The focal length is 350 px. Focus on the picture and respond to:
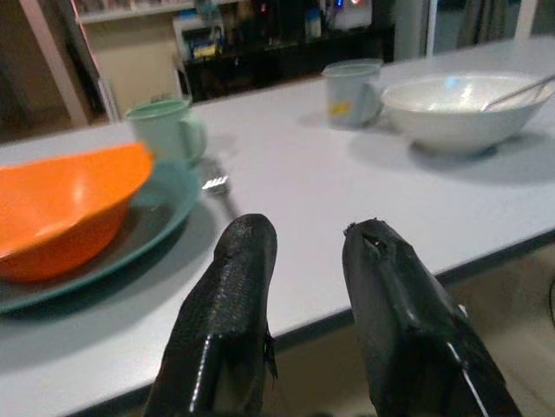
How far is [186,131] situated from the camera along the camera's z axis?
416 mm

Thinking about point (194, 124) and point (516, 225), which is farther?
point (194, 124)

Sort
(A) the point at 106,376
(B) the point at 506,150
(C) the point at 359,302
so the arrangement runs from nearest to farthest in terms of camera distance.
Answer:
1. (C) the point at 359,302
2. (A) the point at 106,376
3. (B) the point at 506,150

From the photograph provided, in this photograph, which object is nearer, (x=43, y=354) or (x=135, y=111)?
(x=43, y=354)

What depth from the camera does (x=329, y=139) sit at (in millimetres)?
452

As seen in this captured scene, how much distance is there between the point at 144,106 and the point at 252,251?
421mm

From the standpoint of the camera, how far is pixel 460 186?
32.0 centimetres

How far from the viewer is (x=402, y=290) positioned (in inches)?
2.56

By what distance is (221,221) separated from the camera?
309 millimetres

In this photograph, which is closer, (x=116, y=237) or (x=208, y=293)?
(x=208, y=293)

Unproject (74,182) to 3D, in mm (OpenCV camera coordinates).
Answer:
(-189, -26, 322)

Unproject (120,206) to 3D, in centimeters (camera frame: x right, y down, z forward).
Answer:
(-12.0, -0.3, 26.6)

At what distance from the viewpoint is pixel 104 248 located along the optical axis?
284 millimetres

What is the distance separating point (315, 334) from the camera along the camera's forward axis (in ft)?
0.70

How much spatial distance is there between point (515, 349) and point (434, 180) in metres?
0.76

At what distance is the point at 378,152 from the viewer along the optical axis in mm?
402

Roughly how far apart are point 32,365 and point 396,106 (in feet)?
1.22

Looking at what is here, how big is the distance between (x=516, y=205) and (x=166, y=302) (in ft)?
0.91

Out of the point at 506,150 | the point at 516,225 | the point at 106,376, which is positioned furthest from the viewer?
the point at 506,150

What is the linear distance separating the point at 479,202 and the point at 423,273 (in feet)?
0.87

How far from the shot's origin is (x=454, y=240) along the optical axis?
25.6cm

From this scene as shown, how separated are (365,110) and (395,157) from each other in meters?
0.11

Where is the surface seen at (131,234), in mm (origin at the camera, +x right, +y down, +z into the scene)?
(-127, 20, 301)
